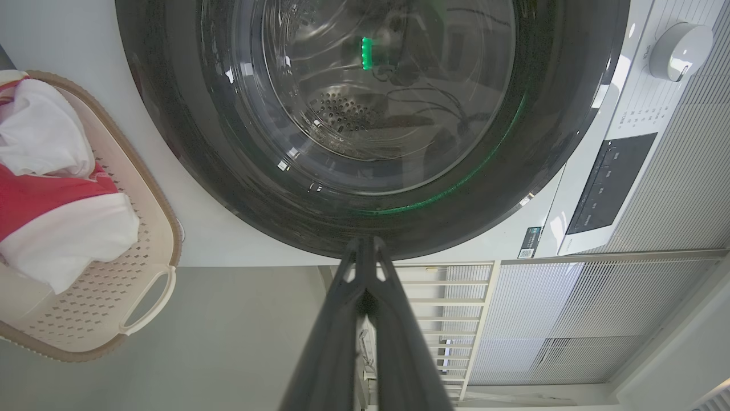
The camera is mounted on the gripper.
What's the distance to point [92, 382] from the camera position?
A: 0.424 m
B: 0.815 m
A

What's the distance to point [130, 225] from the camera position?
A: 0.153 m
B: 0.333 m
B

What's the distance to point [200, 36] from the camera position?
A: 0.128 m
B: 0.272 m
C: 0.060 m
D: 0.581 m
B

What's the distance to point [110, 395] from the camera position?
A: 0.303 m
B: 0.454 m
B

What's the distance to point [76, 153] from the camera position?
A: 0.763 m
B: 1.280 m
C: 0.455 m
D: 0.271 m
D

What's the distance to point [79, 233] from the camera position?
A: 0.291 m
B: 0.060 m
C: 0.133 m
A

